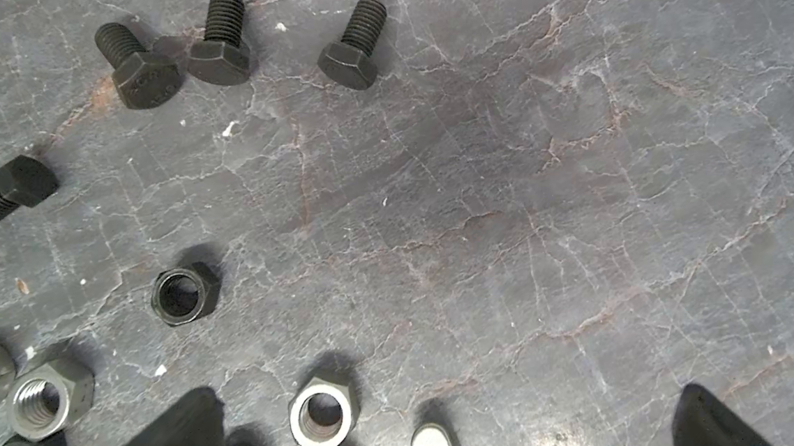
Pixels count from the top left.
<question>What horizontal direction, left or right, takes the black nut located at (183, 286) to the black screw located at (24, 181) in this picture?</question>
<answer>left</answer>
<question>To be placed on the black nut, does the black screw have to go down or up in the frame?</question>
<answer>down</answer>
